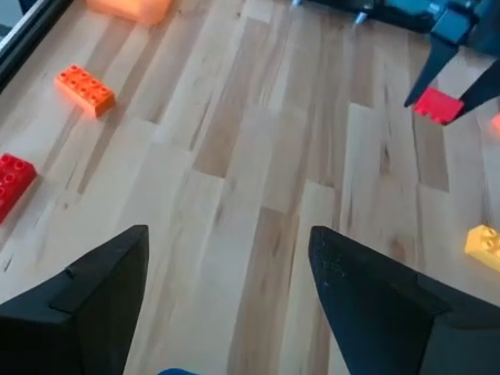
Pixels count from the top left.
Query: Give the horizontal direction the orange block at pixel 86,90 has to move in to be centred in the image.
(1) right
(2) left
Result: 1
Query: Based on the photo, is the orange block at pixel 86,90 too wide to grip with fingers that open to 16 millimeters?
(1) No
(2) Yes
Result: 2
